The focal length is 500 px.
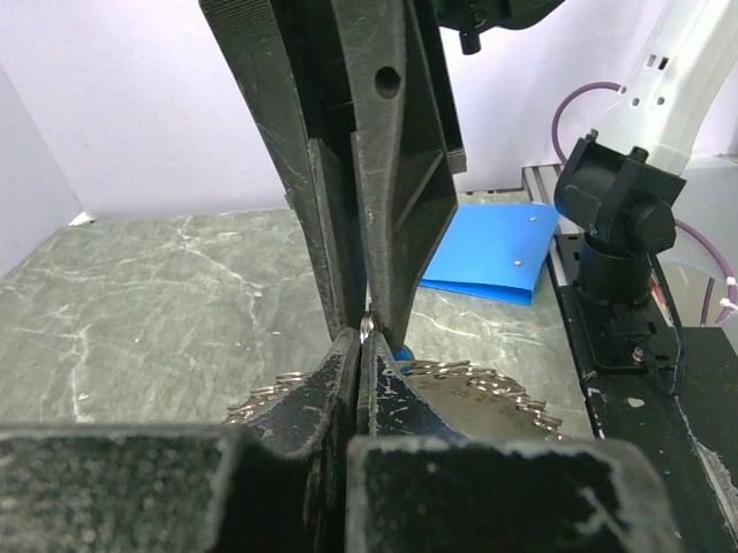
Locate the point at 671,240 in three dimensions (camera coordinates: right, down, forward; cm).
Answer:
(24.3, -2.9, 38.9)

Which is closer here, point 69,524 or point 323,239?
point 69,524

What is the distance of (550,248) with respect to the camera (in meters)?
0.55

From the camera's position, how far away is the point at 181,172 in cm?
77.8

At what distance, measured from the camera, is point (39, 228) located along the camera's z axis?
0.75 m

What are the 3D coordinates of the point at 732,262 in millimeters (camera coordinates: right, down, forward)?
(363, -14, 480)

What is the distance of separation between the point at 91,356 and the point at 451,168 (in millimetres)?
472

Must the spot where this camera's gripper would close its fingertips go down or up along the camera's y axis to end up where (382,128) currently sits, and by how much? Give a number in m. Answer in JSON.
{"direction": "up", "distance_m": 0.063}

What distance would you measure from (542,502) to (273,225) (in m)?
0.68

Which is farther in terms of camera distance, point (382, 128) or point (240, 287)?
point (240, 287)

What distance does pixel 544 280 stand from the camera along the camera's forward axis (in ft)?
1.67

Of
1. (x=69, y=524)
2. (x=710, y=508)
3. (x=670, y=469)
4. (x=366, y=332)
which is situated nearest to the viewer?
(x=69, y=524)

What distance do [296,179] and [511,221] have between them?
45.2 cm

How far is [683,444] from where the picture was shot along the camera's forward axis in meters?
0.34

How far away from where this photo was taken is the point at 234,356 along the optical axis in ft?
1.60

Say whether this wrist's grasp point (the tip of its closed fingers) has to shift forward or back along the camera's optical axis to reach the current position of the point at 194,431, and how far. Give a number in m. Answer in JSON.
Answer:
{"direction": "back", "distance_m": 0.115}

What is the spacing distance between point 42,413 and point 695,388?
1.851 feet

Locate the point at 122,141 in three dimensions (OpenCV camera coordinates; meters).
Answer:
(-0.369, -0.204, 0.757)

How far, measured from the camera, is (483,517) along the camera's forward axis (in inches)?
1.18

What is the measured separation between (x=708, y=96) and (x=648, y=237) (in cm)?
10.6

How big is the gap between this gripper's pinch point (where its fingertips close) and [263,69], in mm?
88

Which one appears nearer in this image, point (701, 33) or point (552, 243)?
point (701, 33)

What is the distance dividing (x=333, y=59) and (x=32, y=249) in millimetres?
748

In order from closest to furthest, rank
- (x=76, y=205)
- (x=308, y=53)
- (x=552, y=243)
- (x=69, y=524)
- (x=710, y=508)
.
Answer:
(x=69, y=524) < (x=308, y=53) < (x=710, y=508) < (x=552, y=243) < (x=76, y=205)

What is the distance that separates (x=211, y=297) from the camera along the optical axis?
1.880 ft

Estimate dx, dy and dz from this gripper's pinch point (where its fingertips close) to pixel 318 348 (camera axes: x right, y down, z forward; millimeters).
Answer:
(-47, 51, 331)

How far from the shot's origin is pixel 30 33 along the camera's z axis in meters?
0.68
